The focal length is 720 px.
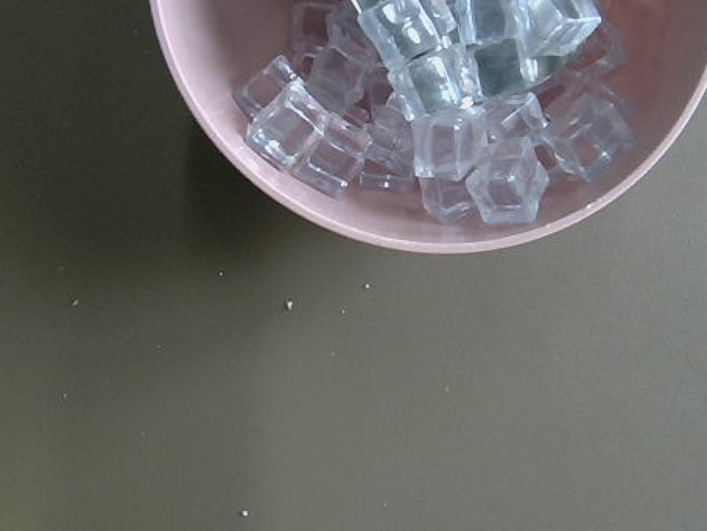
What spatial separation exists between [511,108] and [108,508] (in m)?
0.257

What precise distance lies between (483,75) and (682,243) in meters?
0.150

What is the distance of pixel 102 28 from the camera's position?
1.095 feet

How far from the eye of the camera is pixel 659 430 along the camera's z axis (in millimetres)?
344

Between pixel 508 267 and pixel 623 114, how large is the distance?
101mm

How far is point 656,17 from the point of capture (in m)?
0.275

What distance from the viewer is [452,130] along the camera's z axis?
0.261 meters

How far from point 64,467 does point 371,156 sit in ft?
0.676

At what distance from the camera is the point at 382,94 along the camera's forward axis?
0.922 ft

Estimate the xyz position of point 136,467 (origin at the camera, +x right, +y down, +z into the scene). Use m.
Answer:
(-0.101, 0.094, 0.345)

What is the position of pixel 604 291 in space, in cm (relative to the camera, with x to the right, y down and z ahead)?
(12.0, 1.3, 34.0)

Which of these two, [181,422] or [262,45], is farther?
[181,422]

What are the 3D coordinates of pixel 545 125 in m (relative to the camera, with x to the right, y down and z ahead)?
(0.073, -0.053, 0.268)

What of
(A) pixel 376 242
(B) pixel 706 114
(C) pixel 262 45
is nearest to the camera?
(A) pixel 376 242

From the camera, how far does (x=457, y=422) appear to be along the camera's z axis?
0.344 meters

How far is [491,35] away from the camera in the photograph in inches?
9.76

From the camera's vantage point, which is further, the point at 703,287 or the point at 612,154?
the point at 703,287

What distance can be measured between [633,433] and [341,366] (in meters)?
0.143

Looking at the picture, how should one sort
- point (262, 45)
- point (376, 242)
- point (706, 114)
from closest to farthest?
point (376, 242), point (262, 45), point (706, 114)

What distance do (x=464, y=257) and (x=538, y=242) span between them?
36mm

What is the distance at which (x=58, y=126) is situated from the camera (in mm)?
336

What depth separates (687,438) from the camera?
1.129 ft

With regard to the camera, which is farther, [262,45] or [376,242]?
[262,45]
